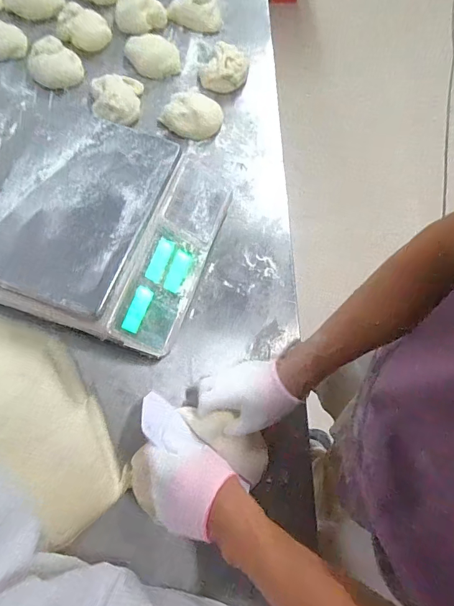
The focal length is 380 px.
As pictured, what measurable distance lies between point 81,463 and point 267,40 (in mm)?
940

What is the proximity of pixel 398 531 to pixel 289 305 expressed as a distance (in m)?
0.395

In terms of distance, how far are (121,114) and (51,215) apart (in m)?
0.296

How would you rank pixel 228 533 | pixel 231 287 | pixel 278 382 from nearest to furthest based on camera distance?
pixel 228 533, pixel 278 382, pixel 231 287

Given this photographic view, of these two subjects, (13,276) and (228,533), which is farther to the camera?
(13,276)

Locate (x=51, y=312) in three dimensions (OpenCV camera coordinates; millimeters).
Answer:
(-252, 13, 552)

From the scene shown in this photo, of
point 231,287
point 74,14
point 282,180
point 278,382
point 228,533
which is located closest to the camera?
point 228,533

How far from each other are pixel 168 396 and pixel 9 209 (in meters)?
0.377

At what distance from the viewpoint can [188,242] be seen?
0.620m

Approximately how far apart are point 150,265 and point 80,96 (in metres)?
0.455

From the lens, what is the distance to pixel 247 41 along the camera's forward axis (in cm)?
89.2

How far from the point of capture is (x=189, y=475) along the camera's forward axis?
1.454ft

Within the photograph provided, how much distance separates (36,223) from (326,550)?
26.02 inches

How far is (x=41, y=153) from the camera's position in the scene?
24.06 inches

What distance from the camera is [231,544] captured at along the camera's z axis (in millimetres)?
373

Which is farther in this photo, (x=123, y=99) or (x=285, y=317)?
(x=123, y=99)

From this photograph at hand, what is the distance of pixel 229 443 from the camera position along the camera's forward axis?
21.38 inches

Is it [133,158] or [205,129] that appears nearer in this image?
[133,158]

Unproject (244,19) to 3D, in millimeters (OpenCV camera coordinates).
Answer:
(42, -674, 916)

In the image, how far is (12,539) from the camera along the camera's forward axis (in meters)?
0.446

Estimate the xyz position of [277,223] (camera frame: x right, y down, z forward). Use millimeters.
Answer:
(93, -145, 703)

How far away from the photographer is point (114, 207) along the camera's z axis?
57.1 centimetres

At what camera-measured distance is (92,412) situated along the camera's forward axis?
0.589m
